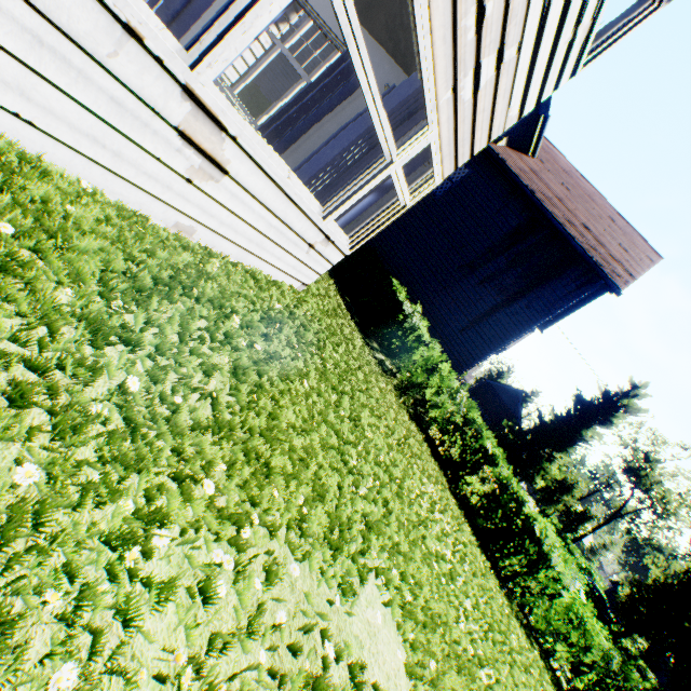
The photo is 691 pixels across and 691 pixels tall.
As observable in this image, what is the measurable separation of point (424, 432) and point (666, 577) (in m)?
16.4

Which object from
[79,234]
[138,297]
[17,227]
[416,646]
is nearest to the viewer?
[17,227]

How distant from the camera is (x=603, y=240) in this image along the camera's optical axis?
1302 cm

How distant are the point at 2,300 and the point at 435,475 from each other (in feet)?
24.5

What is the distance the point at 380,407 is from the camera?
238 inches

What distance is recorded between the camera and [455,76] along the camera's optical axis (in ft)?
10.4

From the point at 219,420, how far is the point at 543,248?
13.3 m

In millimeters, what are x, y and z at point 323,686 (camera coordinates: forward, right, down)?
(1842, -118, 1816)

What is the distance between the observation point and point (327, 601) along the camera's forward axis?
2346 mm

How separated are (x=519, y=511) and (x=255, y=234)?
847 cm

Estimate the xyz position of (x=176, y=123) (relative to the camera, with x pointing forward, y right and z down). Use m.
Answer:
(2.21, -1.08, -1.42)

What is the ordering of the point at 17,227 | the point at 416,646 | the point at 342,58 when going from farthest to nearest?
the point at 342,58 > the point at 416,646 > the point at 17,227

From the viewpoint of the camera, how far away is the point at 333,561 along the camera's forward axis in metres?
2.50

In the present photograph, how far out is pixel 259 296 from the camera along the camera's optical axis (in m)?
3.71

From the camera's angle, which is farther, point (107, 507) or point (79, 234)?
point (79, 234)

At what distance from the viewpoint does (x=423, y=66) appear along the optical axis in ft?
9.43

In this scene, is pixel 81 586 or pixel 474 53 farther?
pixel 474 53

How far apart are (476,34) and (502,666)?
7281 millimetres

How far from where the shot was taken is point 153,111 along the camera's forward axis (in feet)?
6.82

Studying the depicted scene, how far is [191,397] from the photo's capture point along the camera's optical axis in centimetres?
215

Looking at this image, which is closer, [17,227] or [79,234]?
[17,227]

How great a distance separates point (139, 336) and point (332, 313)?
474 cm

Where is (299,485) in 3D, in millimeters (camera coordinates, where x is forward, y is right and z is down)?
(2697, -358, 1092)
